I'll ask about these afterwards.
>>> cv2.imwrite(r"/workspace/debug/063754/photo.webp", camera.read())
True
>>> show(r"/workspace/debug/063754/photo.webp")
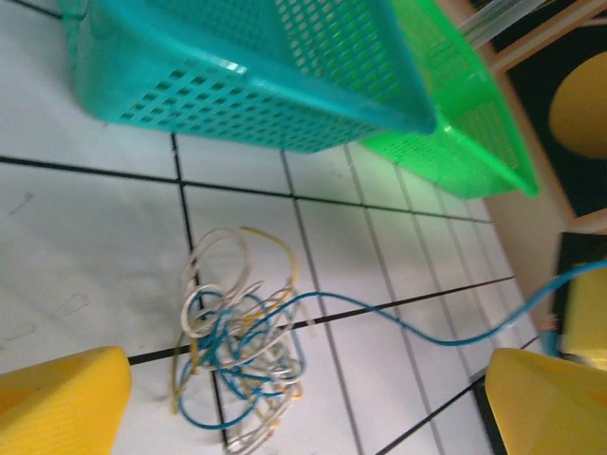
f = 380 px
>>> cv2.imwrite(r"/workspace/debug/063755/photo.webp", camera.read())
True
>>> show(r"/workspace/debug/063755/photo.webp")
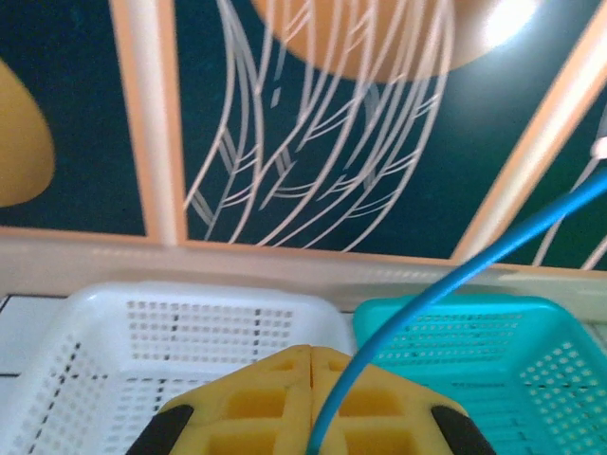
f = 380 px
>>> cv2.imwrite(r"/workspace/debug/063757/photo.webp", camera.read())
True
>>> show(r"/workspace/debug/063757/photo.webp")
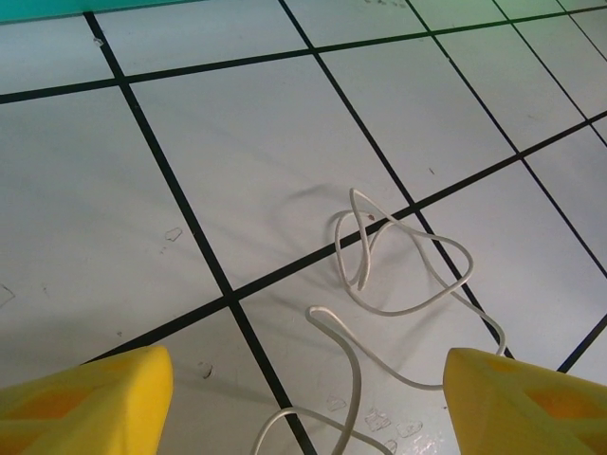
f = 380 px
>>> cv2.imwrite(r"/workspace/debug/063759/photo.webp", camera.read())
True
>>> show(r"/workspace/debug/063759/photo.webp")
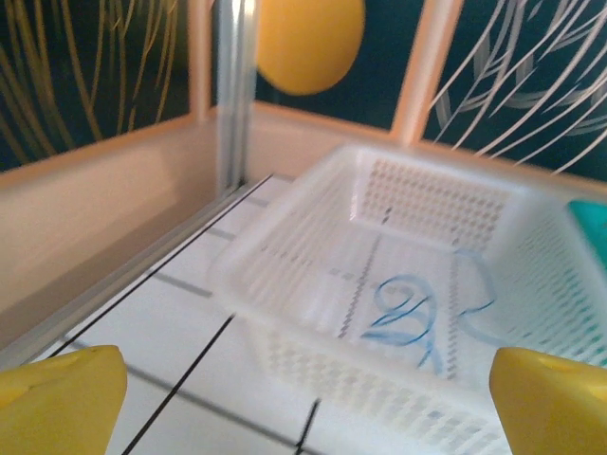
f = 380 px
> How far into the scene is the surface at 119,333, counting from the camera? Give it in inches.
12.3
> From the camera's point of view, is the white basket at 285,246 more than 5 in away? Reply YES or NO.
YES
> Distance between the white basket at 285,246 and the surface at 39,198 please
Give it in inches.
8.8
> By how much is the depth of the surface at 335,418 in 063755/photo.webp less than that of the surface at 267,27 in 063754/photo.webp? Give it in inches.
12.0
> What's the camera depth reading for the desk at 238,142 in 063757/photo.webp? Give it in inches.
6.3
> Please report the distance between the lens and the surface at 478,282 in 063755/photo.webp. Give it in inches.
18.8
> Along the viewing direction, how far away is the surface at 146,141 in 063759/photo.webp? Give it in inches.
17.3
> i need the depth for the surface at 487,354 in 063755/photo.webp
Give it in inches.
18.1
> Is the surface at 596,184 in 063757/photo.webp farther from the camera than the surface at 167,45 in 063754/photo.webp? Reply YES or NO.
YES
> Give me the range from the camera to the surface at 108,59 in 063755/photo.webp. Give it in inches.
11.1
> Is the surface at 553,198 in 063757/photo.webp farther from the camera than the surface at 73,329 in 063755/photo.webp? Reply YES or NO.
NO
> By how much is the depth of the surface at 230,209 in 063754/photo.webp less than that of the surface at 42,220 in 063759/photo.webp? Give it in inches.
3.3
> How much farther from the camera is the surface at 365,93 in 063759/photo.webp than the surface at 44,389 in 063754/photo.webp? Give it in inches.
17.7
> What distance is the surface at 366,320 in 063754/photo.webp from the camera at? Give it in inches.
12.3
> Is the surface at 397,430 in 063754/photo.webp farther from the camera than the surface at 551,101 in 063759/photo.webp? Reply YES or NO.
NO
